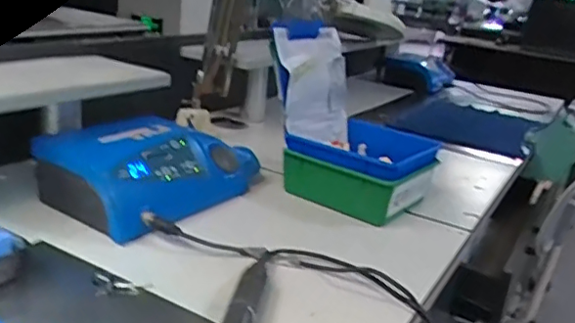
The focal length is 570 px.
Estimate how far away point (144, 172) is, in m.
0.68
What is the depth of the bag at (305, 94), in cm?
81.3
